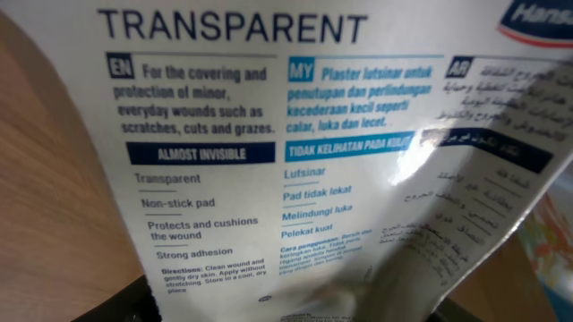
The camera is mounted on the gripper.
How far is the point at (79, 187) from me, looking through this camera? approximately 29 centimetres
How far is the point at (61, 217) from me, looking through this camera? approximately 27 centimetres
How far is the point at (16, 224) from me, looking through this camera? approximately 23 centimetres
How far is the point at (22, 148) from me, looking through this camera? approximately 24 centimetres
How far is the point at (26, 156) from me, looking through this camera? approximately 24 centimetres
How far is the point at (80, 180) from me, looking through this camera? approximately 30 centimetres
